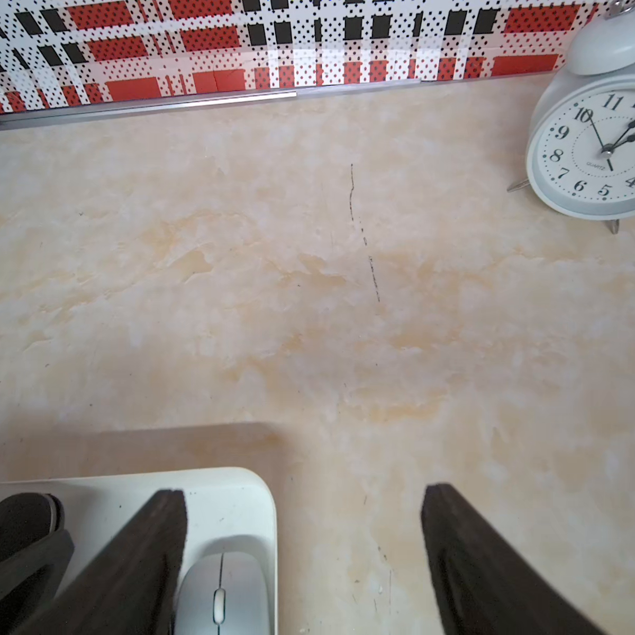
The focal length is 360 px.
Moving forward 2.4 cm along where it's aimed, does the hand stay short of the light grey mouse near x=223, y=591? Answer yes or no.

Yes

What translation, sideways and vertical only, points the jaws at the light grey mouse near x=223, y=591?

Left 4.5 cm, down 14.5 cm

